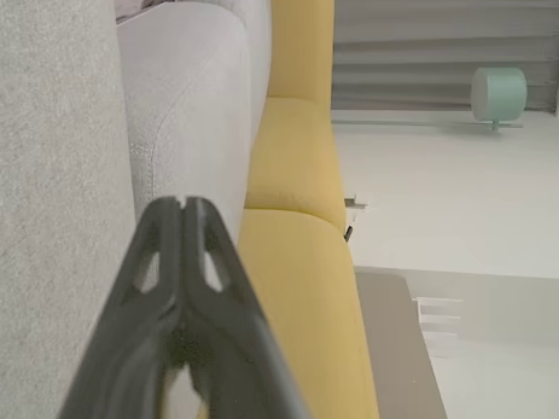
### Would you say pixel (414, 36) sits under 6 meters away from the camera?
Yes

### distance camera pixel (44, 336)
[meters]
Roughly 0.235 meters

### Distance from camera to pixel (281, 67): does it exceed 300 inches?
No

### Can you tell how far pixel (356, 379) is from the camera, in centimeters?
Roughly 121.5 centimeters

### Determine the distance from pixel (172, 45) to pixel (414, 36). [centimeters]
Roughly 294.2 centimeters

